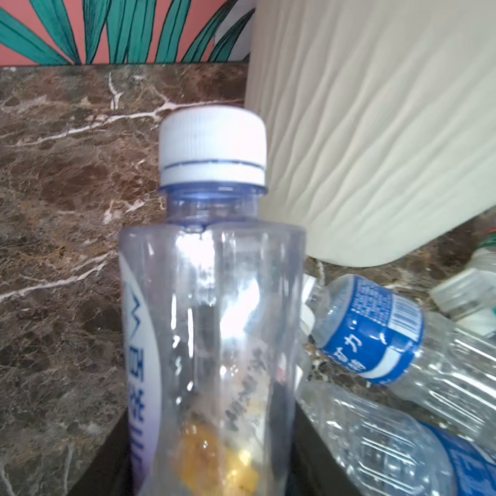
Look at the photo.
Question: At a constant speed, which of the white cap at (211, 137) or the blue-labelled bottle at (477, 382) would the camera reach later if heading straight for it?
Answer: The blue-labelled bottle

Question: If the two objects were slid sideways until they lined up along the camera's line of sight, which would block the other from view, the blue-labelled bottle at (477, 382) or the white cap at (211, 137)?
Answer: The white cap

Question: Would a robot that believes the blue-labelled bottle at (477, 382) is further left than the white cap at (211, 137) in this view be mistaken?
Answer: Yes

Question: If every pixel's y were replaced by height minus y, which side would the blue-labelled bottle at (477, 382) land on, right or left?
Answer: Right

